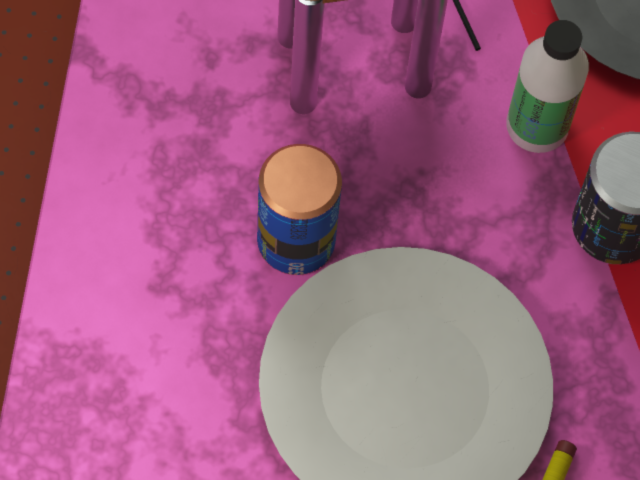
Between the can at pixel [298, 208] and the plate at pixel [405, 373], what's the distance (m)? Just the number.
0.18
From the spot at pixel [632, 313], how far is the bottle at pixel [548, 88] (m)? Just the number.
0.20
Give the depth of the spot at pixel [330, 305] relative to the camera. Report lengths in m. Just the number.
1.74
